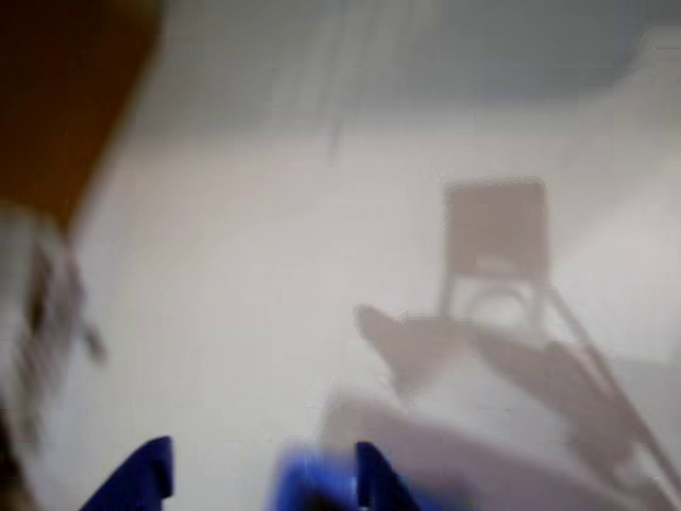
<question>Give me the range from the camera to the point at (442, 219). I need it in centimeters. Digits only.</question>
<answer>20.1</answer>
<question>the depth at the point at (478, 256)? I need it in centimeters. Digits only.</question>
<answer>18.8</answer>
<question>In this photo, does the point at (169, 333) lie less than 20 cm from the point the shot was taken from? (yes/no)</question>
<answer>no</answer>
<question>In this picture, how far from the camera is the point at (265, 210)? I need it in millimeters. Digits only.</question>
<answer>271</answer>
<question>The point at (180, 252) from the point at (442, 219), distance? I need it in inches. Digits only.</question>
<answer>8.7</answer>
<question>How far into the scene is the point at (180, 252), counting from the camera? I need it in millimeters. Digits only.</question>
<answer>312</answer>
